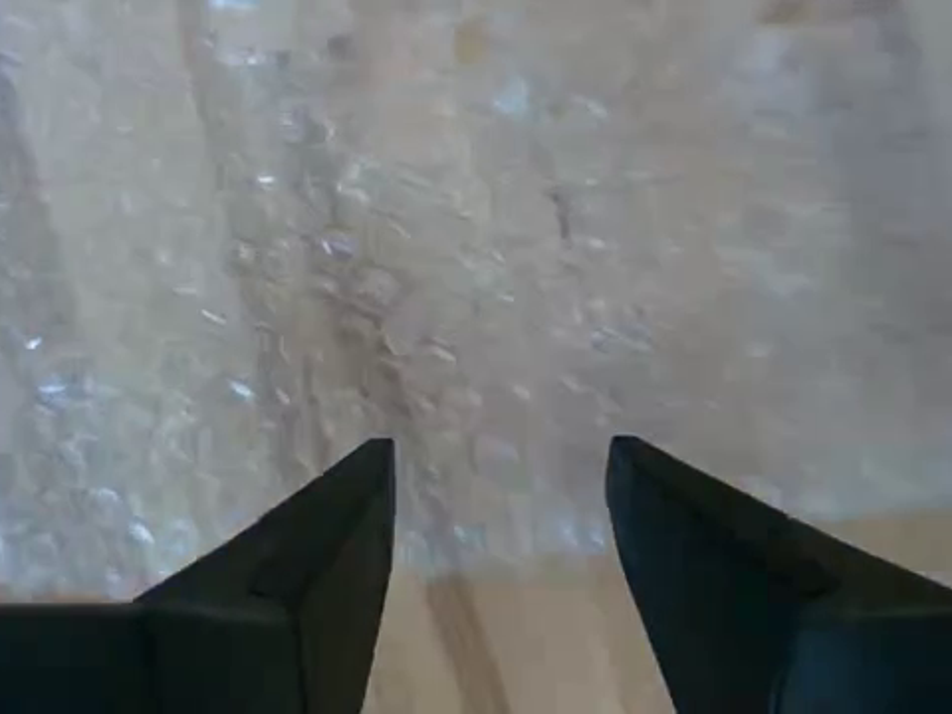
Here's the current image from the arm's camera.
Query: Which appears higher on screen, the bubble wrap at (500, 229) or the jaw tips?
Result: the bubble wrap at (500, 229)
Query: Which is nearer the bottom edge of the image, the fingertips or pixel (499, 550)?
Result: pixel (499, 550)
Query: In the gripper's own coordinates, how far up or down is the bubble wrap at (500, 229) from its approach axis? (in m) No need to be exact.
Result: 0.04 m up
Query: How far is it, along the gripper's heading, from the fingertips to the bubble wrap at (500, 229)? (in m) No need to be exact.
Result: approx. 0.02 m
